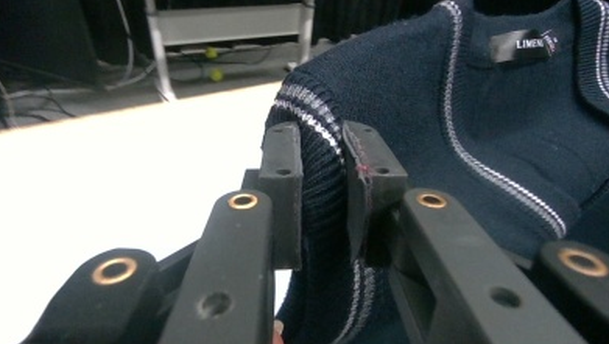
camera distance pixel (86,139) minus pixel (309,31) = -1365 mm
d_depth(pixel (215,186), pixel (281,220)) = 221 mm
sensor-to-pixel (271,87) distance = 489 mm
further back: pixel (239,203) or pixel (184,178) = pixel (184,178)
